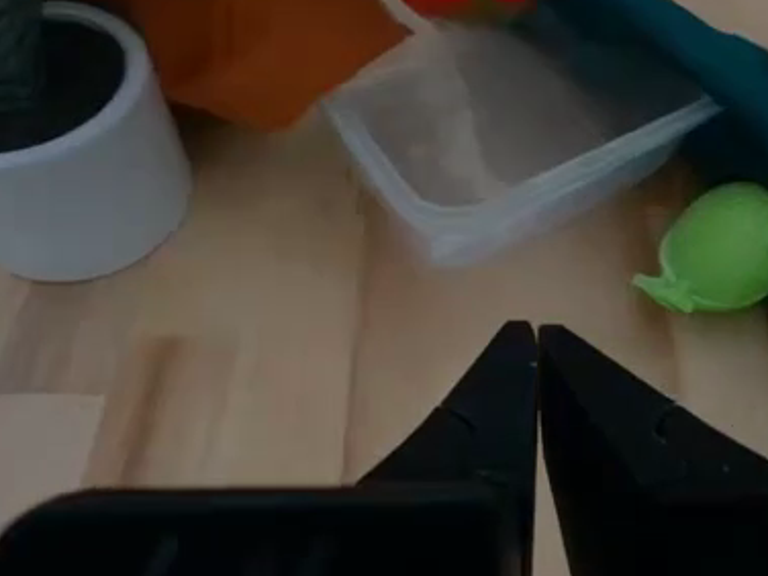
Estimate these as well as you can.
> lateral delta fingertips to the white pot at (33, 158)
Left 165 millimetres
